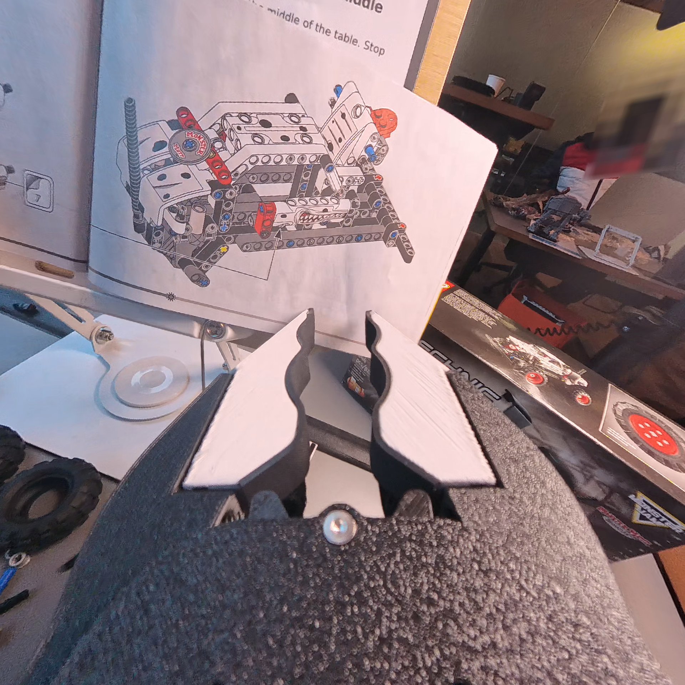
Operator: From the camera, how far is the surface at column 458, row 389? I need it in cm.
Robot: 8.8cm.
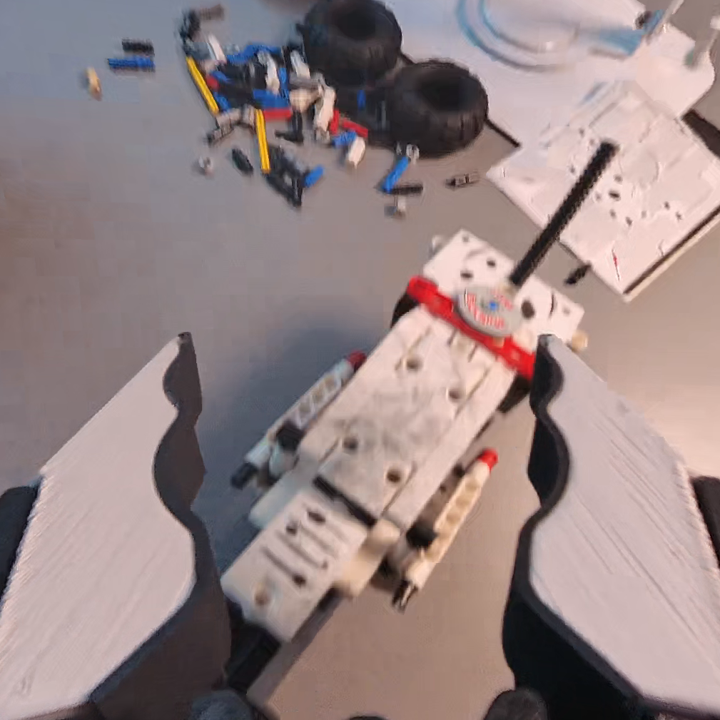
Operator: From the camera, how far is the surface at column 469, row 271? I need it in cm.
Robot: 21.1cm.
